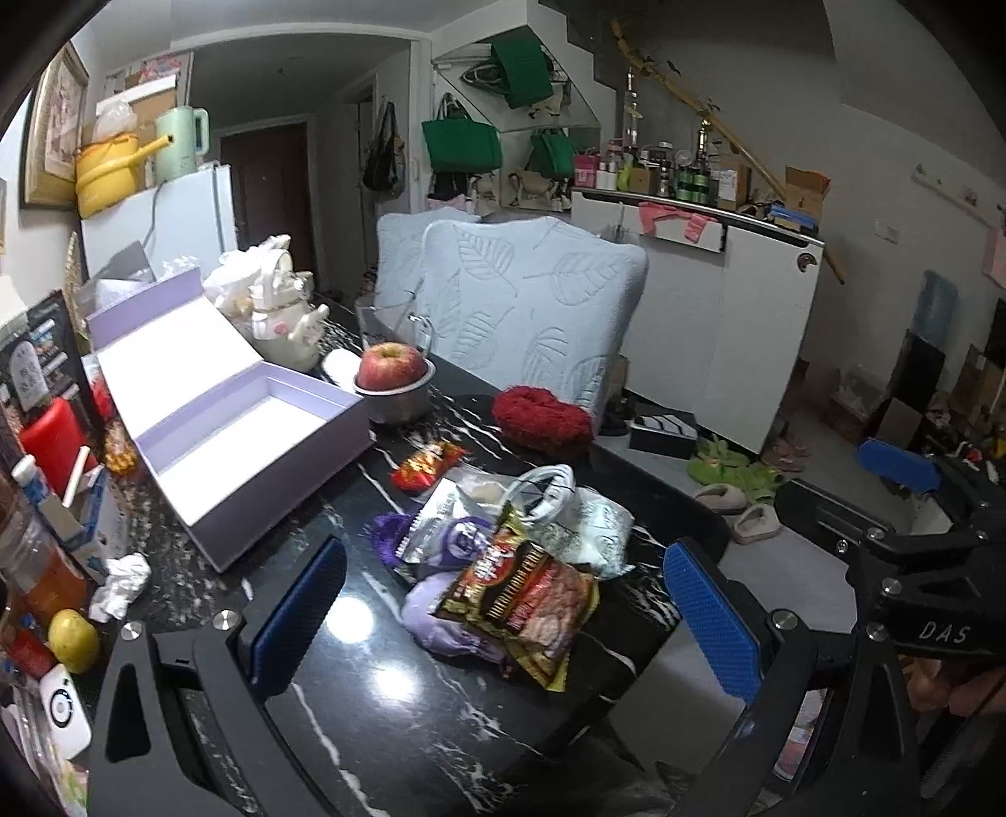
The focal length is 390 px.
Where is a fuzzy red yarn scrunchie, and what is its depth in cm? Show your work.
Pixel: (544, 415)
Edges: (492, 401), (590, 442)
Size in pixels = √((590 - 492)² + (442 - 401)²) = 106 px
Physical size ≈ 10.8 cm
Depth = focal length · physical size / size in pixels = 390 · 10.8 / 106 = 39.7 cm
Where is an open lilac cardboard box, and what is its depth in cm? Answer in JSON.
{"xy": [252, 440], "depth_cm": 39.7}
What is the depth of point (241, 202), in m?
2.583
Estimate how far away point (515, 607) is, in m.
0.185
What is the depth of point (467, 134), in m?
1.623
